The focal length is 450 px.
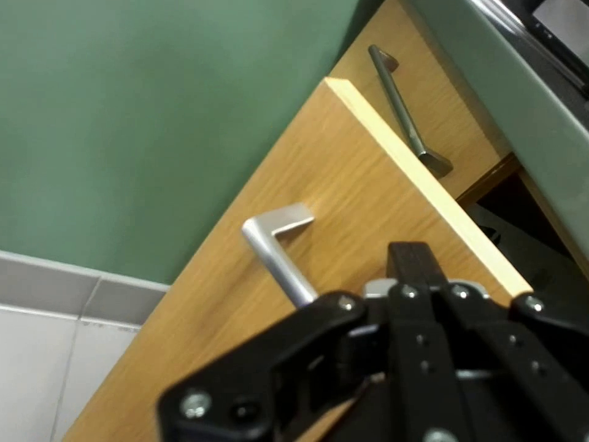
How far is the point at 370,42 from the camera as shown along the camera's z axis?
1.642 feet

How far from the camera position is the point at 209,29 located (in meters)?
0.54

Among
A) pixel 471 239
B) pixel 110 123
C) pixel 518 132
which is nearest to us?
pixel 471 239

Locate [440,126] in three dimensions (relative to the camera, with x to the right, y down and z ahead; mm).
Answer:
(122, -79, 369)

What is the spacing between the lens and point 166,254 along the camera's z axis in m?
0.80

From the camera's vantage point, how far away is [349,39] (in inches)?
22.12

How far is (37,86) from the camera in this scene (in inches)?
22.50

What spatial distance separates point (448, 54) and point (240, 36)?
28.6 centimetres

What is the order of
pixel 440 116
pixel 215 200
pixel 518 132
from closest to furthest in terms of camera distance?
pixel 518 132, pixel 440 116, pixel 215 200

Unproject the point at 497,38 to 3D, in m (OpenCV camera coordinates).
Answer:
(0.142, -0.127, 0.306)

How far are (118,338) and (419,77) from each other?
74.0 centimetres

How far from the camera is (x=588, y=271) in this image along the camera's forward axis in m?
0.22

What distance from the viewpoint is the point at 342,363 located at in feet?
0.40

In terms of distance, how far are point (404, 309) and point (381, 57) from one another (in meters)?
0.37

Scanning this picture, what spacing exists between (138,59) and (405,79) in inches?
12.78

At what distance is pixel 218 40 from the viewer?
548mm

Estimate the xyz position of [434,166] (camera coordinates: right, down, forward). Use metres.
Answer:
(0.108, -0.042, 0.341)

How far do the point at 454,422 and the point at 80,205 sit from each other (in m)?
0.72

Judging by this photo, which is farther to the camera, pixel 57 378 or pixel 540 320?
pixel 57 378

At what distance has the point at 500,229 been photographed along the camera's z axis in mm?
416

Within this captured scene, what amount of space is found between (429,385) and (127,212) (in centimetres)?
69.8

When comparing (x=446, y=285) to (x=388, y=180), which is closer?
(x=446, y=285)

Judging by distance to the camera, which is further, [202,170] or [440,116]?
[202,170]
